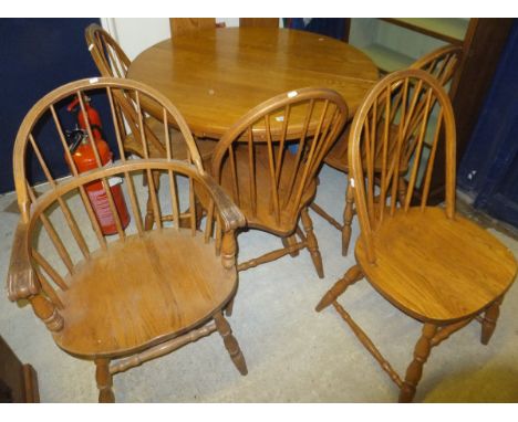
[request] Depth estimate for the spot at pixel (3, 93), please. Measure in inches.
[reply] 75.4 in from the camera.
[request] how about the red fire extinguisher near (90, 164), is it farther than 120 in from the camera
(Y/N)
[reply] N
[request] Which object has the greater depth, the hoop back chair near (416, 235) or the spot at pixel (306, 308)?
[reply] The spot at pixel (306, 308).
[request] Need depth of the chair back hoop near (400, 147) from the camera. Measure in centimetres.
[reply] 140.9 cm.
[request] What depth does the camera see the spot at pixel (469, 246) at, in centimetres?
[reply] It's roughly 143.4 cm from the lens.
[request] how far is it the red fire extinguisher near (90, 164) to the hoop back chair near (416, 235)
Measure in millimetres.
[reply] Roughly 1099 mm in a straight line.
